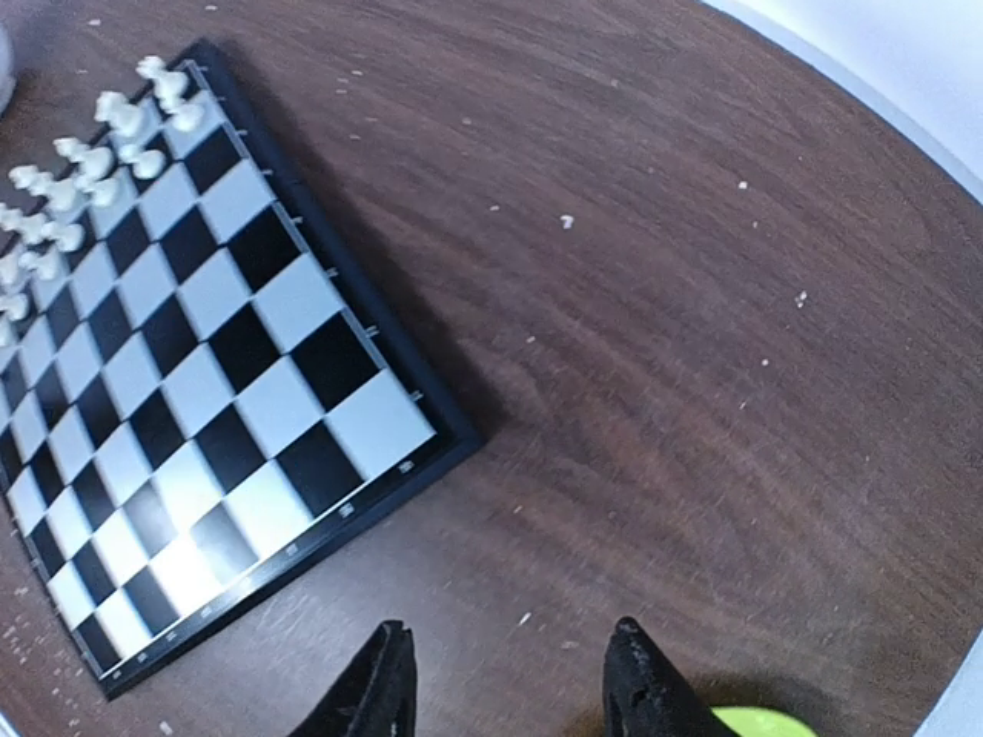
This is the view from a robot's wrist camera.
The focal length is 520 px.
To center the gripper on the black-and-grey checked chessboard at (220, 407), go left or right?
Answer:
Left.
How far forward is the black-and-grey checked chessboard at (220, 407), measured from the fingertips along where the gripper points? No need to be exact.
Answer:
0.12 m.
